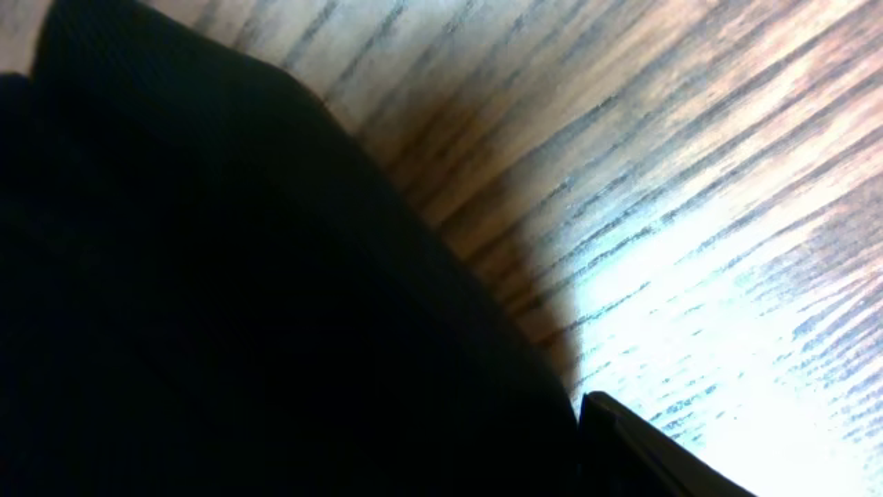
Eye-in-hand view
(1) which direction should the robot hand go, and how much, to face the dark cloth at (320, 330) straight on
Give it in centimeters. Roughly is fine.
Solution: It needs 2 centimetres to the left and 2 centimetres up.
(2) How far does the dark cloth at (320, 330) lie from the point of view of this shot (centimeters)? Roughly is fine.
Solution: Approximately 8 centimetres.
